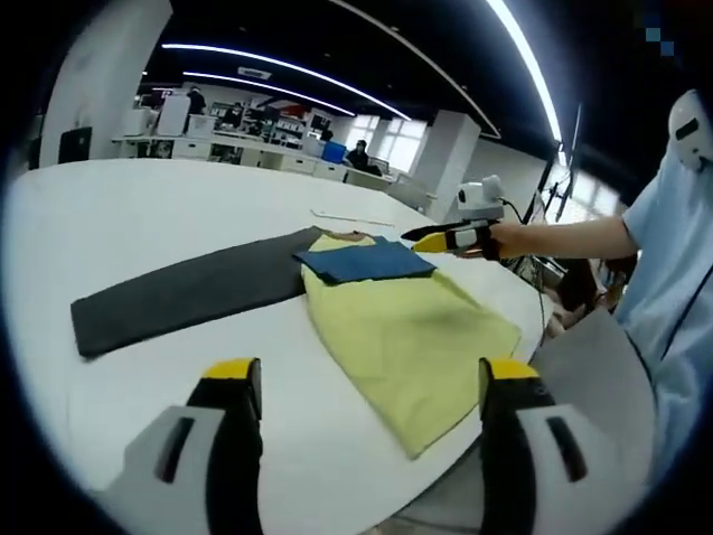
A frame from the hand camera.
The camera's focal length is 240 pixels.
Operator: For this image, determine the depth of pixel column 269, row 99. (Unit: m) No need to be exact. Answer in JSON.
Robot: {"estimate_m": 4.9}
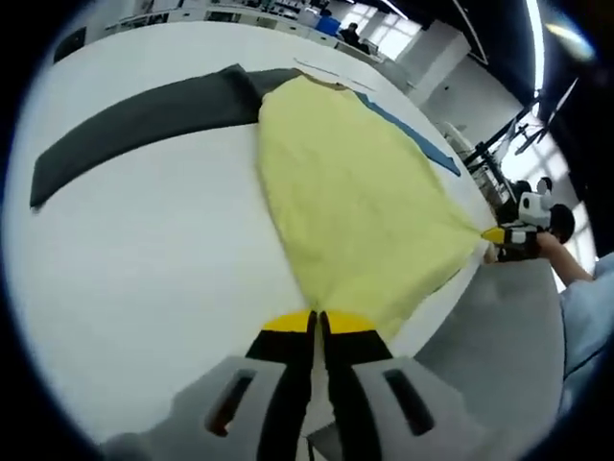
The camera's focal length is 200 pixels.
Operator: For this image, determine the depth of pixel column 450, row 132. (Unit: m) No need to be exact. Answer in JSON.
Robot: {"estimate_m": 1.7}
